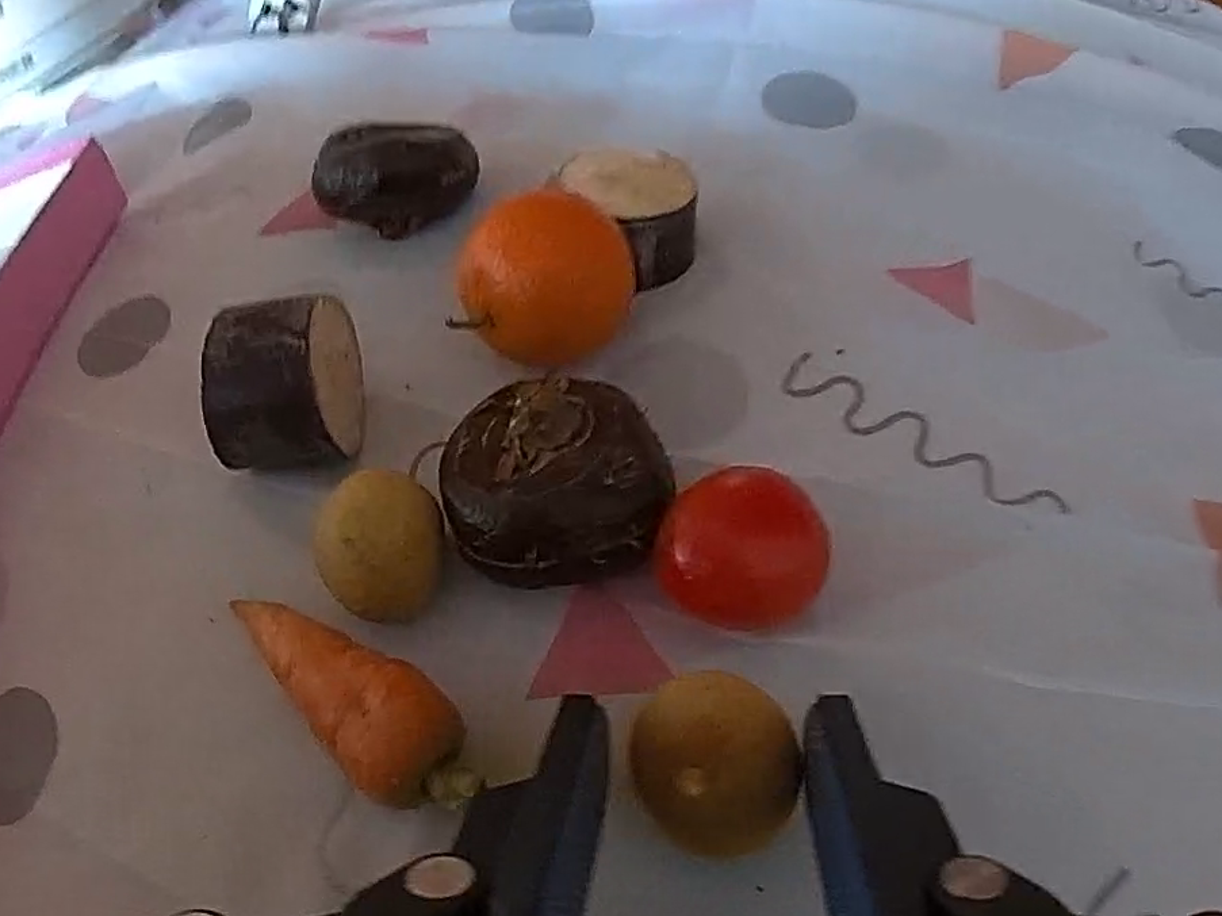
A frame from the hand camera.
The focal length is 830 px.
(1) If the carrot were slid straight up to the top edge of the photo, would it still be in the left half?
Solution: Yes
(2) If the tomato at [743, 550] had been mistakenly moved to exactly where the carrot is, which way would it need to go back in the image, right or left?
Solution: Right
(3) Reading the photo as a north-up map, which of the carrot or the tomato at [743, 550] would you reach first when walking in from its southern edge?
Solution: The carrot
